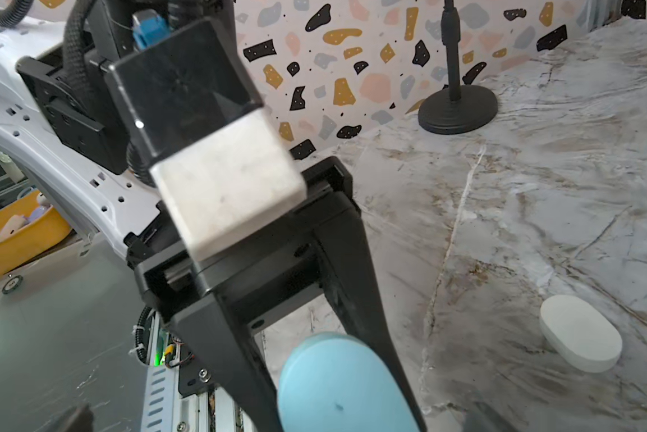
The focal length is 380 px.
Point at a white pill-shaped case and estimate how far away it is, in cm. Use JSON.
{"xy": [580, 332], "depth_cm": 30.1}
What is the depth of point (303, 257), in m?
0.167
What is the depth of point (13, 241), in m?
0.724
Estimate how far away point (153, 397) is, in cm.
42.8
